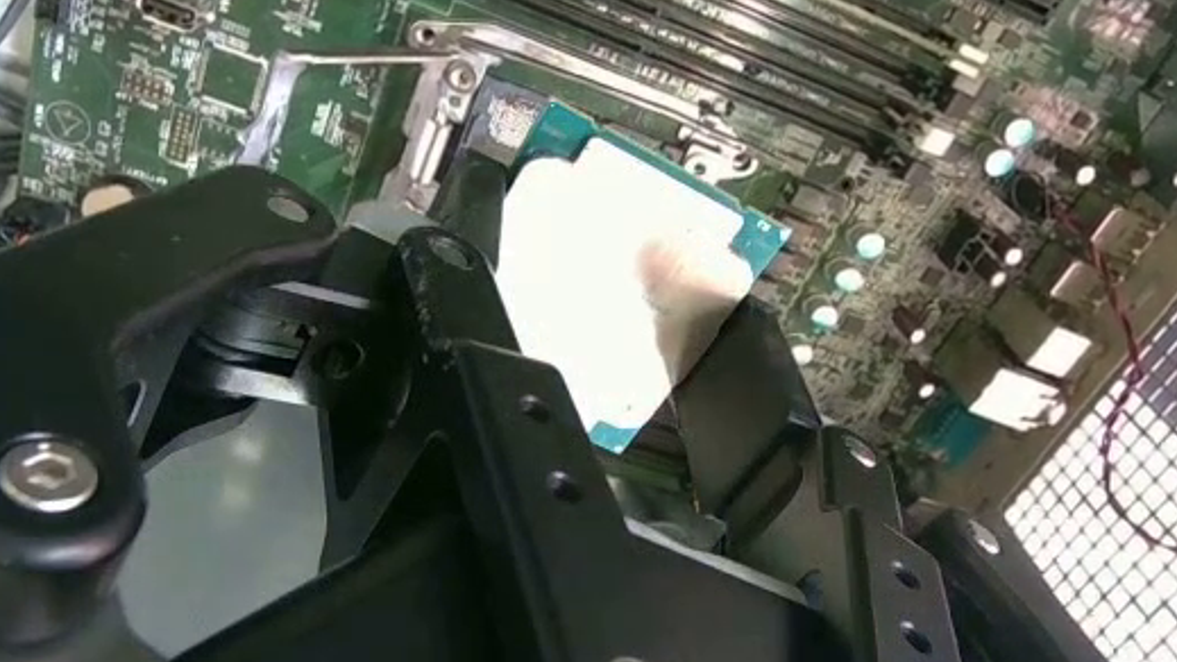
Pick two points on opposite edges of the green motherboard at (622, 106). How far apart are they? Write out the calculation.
Real size ≈ 31.0 cm
Opposite edges: (30, 106), (1139, 106)
Size in pixels = 1139 − 30 = 1109 px
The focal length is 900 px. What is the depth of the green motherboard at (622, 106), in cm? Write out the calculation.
Depth = focal length × real size ÷ size in pixels = 900 × 31.0 ÷ 1109 = 25.2 cm
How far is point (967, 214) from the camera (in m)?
0.265
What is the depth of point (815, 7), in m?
0.234
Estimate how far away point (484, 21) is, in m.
0.236
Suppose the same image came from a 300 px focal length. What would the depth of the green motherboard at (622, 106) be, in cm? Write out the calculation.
Depth = focal length × real size ÷ size in pixels = 300 × 31.0 ÷ 1109 = 8.4 cm
